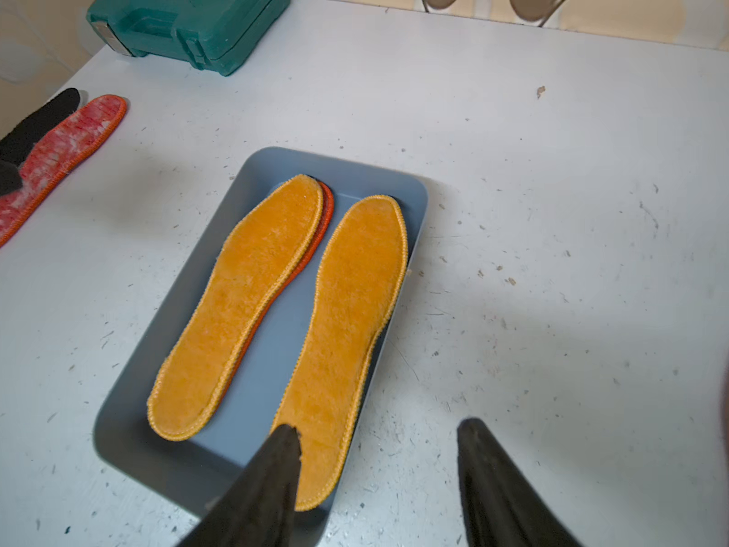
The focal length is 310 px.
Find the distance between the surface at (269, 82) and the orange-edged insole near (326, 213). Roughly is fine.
Somewhere around 0.24 m.

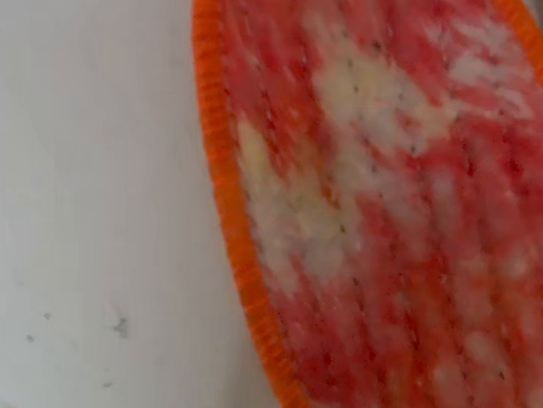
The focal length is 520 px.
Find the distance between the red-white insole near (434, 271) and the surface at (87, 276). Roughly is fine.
Somewhere around 0.07 m.

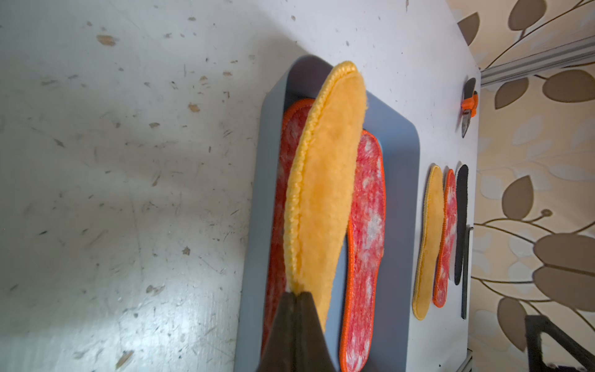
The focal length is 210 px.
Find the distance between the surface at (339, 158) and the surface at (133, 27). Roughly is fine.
Somewhere around 0.13 m.

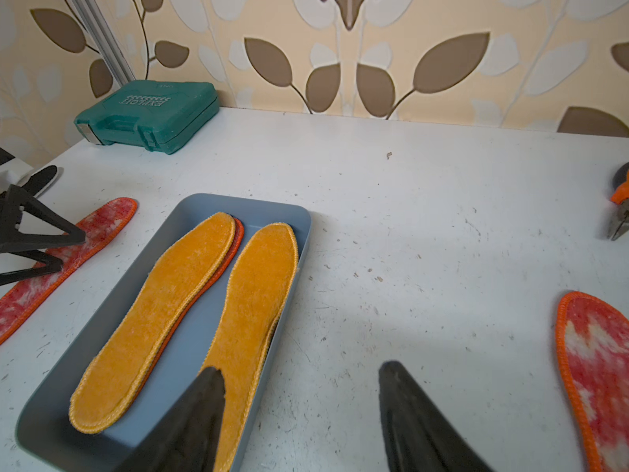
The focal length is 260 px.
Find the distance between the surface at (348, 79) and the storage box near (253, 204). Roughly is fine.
Somewhere around 0.33 m.

